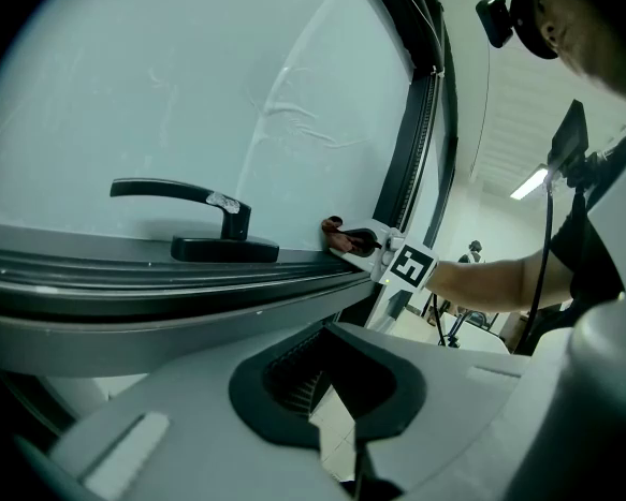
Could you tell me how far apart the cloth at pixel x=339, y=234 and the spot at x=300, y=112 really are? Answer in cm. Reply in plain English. Best guess: 21.3 centimetres.
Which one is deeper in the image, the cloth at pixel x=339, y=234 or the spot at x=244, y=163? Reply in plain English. That's the cloth at pixel x=339, y=234.
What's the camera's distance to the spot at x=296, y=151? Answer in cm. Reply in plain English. Close to 21.9 centimetres.
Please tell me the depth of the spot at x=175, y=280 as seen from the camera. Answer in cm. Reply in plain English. Looks like 11.2 centimetres.
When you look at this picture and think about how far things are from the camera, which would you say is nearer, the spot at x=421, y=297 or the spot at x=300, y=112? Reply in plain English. The spot at x=300, y=112, it seems.
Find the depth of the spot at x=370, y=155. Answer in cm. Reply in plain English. Roughly 34.6 centimetres from the viewpoint.
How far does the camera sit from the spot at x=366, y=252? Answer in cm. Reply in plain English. About 30.1 centimetres.
